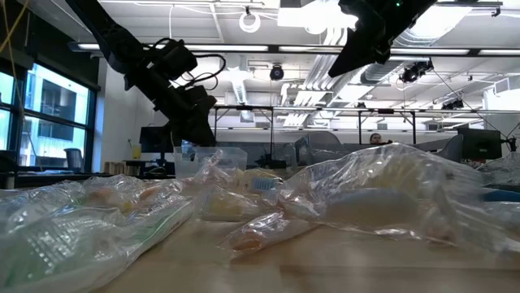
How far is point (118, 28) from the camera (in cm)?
49.1
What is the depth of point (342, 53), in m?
0.437
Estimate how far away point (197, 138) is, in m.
0.612
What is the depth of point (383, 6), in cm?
39.6
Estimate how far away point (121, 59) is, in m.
0.487
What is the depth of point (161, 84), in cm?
53.0
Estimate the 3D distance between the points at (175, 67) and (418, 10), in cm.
44.0
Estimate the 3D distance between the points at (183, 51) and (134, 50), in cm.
10.0
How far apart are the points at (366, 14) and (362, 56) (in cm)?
8.1
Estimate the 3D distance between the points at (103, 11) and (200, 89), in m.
0.223
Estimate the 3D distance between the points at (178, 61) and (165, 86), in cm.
6.4
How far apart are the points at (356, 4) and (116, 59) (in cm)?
41.8
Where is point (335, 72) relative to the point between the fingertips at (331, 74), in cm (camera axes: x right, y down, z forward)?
0.4, -0.1, -1.0
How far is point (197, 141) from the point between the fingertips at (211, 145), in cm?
3.4
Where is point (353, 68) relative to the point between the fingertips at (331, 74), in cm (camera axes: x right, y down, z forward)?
3.4, -0.6, -1.2
